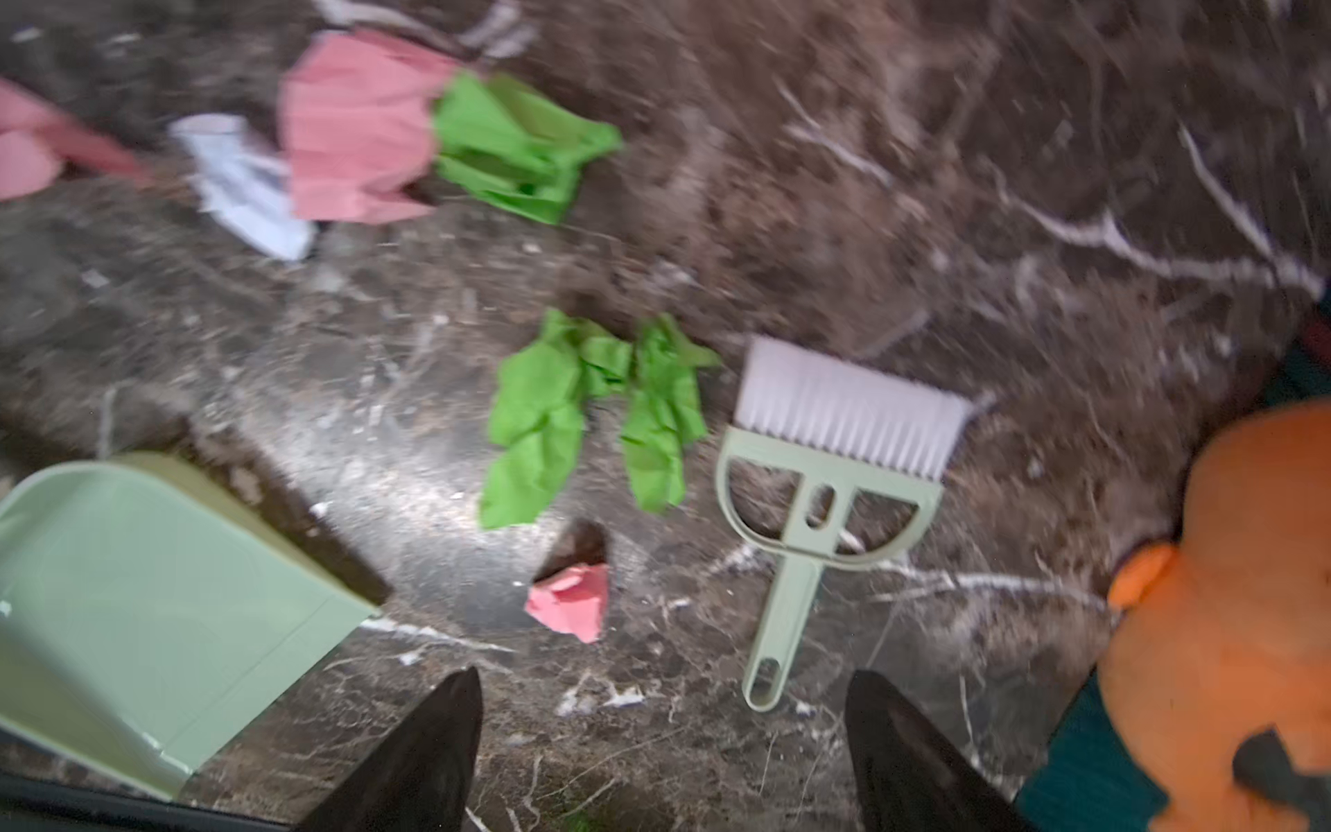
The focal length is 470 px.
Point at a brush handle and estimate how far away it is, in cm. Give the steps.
Location: (792, 593)
Endpoints: (753, 709), (804, 558)
Span in the image = sqrt((804 - 753)^2 + (709 - 558)^2) = 159 px
Actual span: about 8.4 cm
Distance from the camera = focal length * actual span / span in the image = 470 * 8.4 / 159 = 24.8 cm
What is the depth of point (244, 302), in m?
0.176
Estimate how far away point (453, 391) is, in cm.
19.2
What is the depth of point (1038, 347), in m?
0.217
